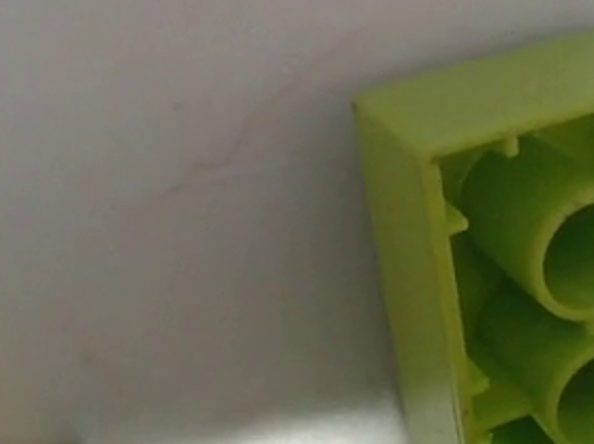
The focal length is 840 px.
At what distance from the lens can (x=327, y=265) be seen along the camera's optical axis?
91 millimetres

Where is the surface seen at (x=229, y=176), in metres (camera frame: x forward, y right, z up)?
(0.085, -0.007, 0.005)

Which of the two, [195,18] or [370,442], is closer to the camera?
[195,18]

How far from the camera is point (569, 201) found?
0.236 ft

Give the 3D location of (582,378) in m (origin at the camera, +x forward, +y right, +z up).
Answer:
(0.086, 0.029, -0.016)

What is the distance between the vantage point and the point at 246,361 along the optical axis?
0.093 meters

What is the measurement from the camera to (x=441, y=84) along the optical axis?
78 millimetres

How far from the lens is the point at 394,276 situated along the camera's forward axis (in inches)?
3.26

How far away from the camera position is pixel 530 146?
79mm

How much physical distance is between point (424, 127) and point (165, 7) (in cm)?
2.7

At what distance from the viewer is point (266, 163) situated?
0.279 feet

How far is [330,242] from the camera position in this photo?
9.0cm

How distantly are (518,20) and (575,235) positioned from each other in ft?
0.077

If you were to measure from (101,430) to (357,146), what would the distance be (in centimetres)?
4.0

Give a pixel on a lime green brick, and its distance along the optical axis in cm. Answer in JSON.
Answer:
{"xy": [563, 291], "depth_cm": 7.7}

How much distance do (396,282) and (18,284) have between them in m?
0.037
